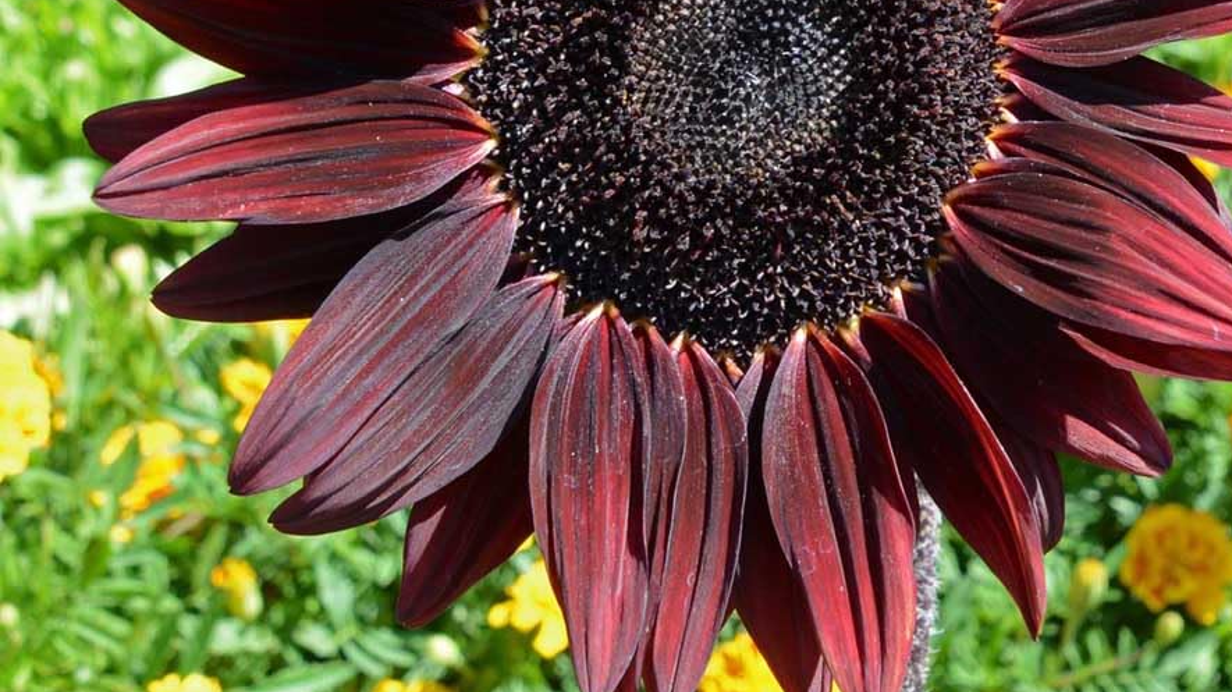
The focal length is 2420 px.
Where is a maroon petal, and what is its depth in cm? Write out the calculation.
Location: (302, 159)
Opposite edges: (96, 190), (489, 131)
Span in the image = sqrt((489 - 96)^2 + (190 - 131)^2) = 397 px
Real span: about 4.9 cm
Distance from the camera = focal length * real span / span in the image = 2420 * 4.9 / 397 = 29.9 cm
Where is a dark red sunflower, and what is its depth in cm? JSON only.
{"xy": [723, 75], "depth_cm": 32.1}
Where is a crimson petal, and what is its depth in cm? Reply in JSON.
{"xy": [841, 517], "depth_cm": 30.3}
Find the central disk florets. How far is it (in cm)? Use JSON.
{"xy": [741, 78], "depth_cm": 32.2}
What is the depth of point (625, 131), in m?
0.32
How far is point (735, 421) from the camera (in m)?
0.31
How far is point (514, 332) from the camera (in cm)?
31.3
